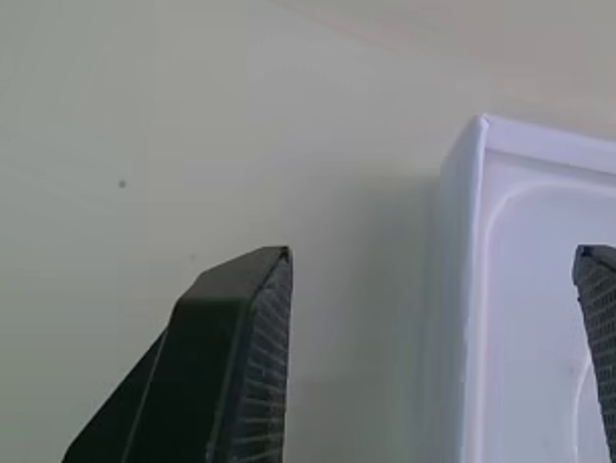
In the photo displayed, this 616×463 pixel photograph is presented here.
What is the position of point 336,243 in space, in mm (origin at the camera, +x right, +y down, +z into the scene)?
(5, 2, 145)

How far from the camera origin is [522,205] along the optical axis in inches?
5.84

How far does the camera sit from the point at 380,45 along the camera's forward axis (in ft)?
0.54

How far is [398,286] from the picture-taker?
0.468 feet

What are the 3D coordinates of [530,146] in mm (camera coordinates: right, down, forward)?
(42, -16, 149)

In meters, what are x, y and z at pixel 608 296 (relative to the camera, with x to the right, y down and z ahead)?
(0.035, 0.007, 0.090)

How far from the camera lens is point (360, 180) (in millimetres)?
151

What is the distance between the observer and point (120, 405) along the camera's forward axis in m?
0.07

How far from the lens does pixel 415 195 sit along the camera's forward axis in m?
0.15

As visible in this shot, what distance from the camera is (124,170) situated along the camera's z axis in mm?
146

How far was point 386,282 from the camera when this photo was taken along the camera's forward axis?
0.468ft

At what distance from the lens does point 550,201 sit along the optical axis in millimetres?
149
